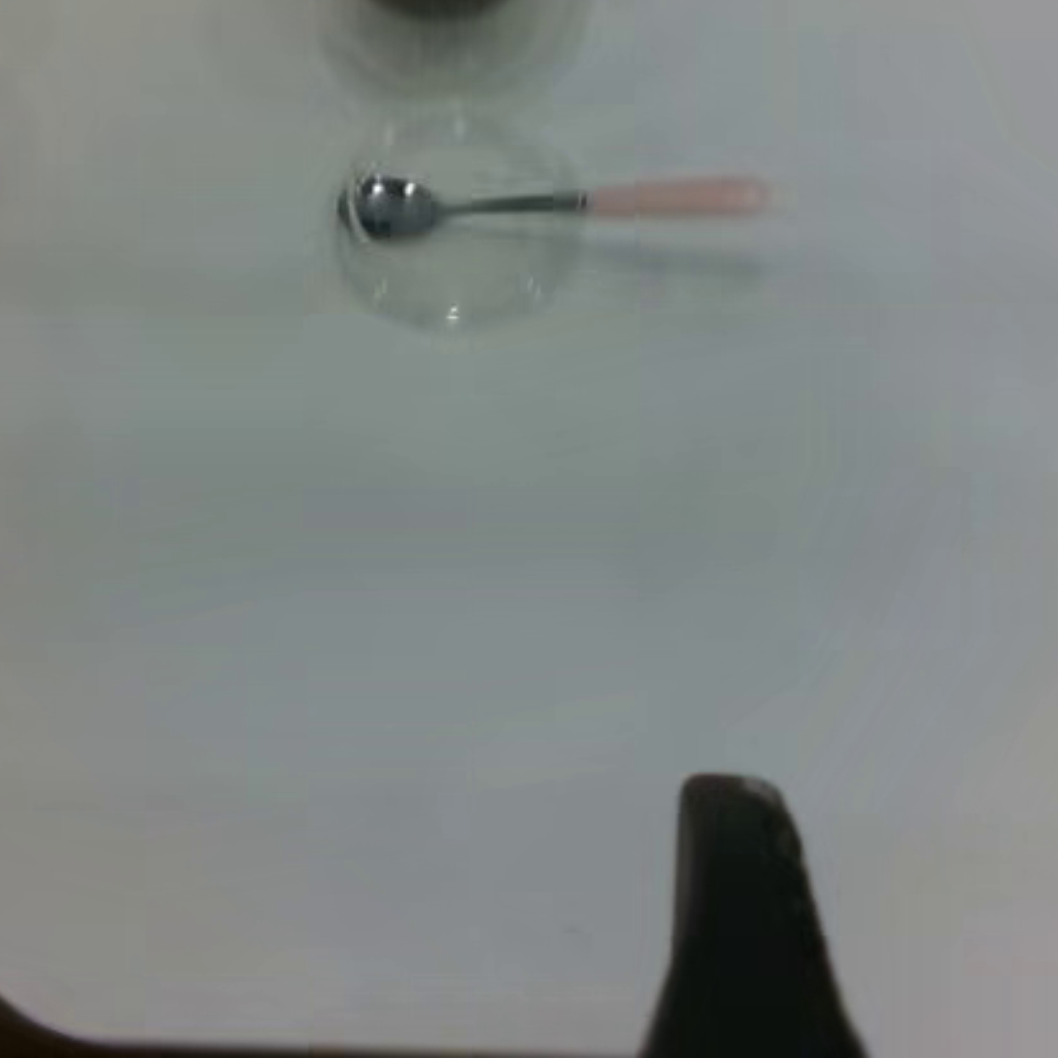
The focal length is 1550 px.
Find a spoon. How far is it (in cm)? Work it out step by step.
Pixel: (396, 210)
Opposite edges: (340, 208), (755, 214)
Apparent span = √((755 - 340)² + (214 - 208)²) = 415 px
Actual span ≈ 14.6 cm
Depth = focal length × actual span / apparent span = 1550 × 14.6 / 415 = 54.5 cm
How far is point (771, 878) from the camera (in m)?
0.105
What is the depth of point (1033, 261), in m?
0.527
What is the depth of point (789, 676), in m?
0.470
